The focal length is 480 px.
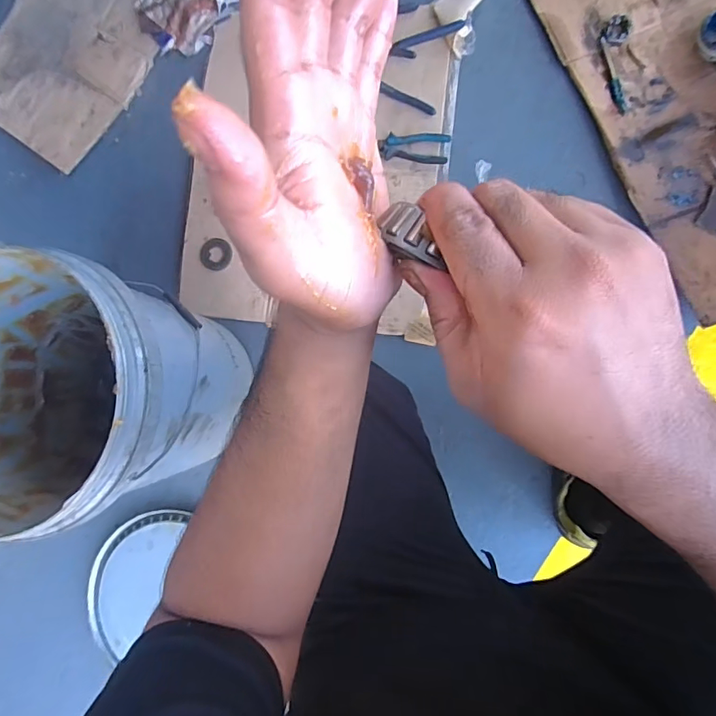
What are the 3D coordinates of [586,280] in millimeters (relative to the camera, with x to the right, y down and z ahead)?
(74, -25, 153)

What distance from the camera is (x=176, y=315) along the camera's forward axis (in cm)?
66.4

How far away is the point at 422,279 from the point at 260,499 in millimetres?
142

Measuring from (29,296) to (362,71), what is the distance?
60.3 centimetres

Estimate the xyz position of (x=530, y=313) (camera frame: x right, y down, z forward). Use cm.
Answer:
(5.5, -1.4, 15.2)

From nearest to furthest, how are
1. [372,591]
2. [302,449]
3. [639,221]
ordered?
[302,449], [372,591], [639,221]

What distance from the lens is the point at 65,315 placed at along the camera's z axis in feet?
2.38

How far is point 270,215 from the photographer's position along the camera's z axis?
146 millimetres

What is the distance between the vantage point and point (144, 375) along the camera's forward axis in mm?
489

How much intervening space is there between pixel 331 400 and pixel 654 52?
2.929ft

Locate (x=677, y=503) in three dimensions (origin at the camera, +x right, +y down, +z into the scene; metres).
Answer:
(0.118, 0.054, 0.176)

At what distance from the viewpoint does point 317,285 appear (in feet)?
0.55

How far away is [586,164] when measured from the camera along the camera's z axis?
76.5 centimetres

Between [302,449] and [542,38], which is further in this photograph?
[542,38]

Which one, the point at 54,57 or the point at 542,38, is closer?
the point at 542,38

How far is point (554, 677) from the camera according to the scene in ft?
1.01

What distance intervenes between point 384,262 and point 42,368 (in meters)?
0.73

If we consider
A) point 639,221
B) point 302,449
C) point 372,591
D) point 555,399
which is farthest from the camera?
point 639,221

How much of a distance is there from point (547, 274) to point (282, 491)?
0.17 metres

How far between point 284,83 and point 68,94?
1100mm

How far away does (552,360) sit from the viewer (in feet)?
0.52

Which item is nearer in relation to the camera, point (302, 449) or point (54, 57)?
point (302, 449)

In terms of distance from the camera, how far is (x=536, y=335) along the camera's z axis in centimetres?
15.4
